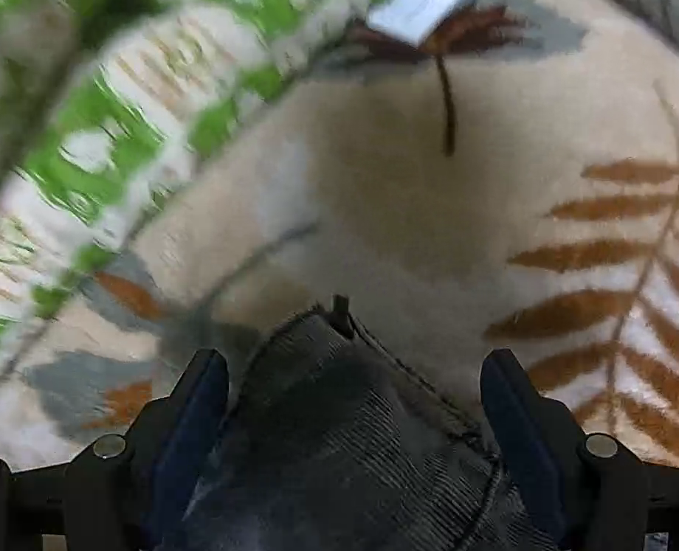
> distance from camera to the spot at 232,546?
123mm
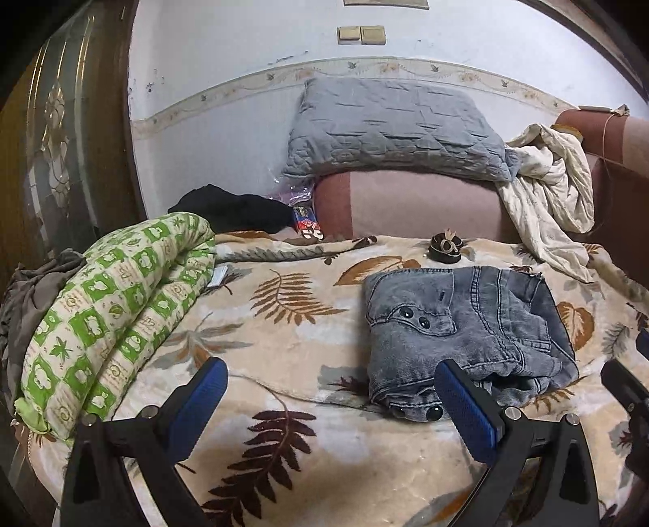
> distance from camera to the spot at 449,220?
563mm
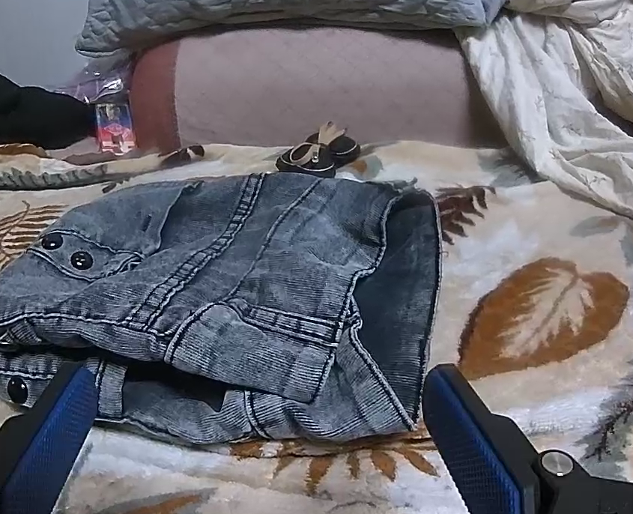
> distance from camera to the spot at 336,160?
510mm
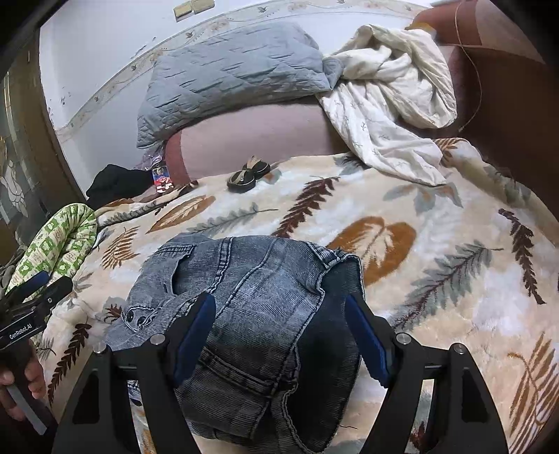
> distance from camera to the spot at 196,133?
535mm
